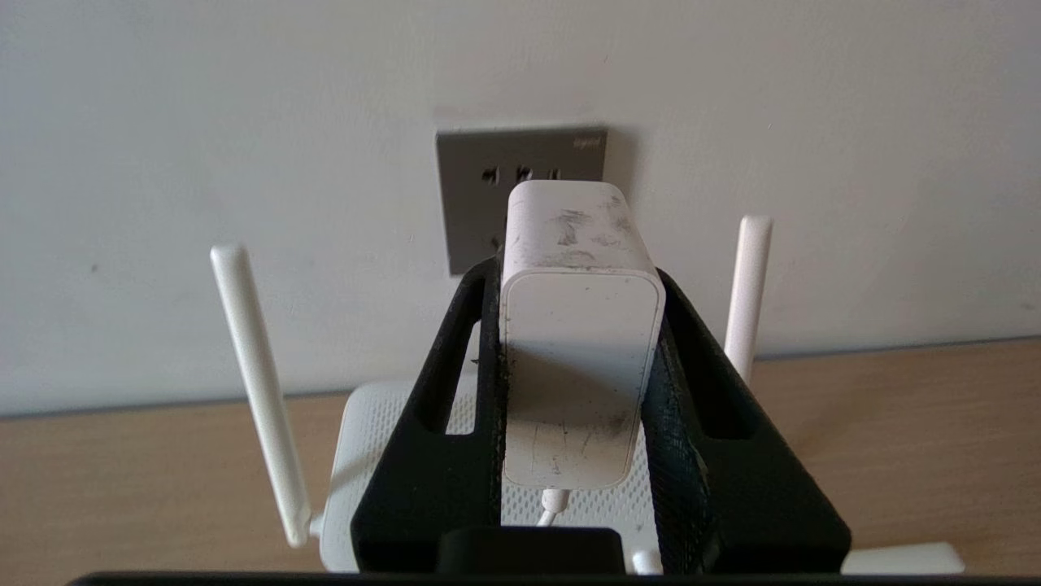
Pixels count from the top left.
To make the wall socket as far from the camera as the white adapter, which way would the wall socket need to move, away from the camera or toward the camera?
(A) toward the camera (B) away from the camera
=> A
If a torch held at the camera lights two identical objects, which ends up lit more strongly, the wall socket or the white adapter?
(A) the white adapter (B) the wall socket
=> A
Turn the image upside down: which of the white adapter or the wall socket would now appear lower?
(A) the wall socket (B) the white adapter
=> A
